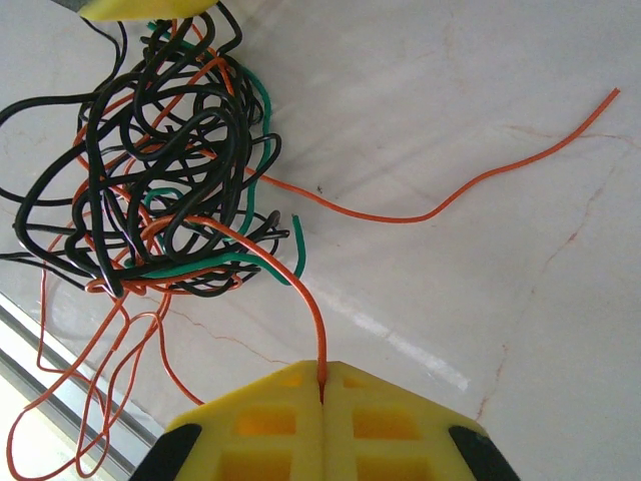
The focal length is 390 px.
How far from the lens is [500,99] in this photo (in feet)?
0.448

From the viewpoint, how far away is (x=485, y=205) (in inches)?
5.65

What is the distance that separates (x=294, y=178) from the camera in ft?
0.552

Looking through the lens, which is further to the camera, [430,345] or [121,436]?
[121,436]

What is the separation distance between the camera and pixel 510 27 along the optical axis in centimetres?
13.2

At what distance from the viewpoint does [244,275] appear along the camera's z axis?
183 mm

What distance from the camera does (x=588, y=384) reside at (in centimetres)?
14.0

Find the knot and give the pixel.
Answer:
(149, 171)

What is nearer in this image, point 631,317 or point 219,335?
point 631,317

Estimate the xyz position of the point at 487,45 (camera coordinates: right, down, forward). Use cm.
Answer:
(5.9, -6.8, 13.5)

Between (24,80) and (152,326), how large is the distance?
0.153 metres

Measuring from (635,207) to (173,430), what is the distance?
0.487 feet

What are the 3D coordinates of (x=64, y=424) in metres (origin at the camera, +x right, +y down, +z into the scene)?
(-0.161, 0.117, 0.248)

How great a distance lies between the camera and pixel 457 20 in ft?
0.451

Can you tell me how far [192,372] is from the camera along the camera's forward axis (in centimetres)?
20.5

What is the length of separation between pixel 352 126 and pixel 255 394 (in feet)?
0.372

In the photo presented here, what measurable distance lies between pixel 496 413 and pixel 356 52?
0.151 m
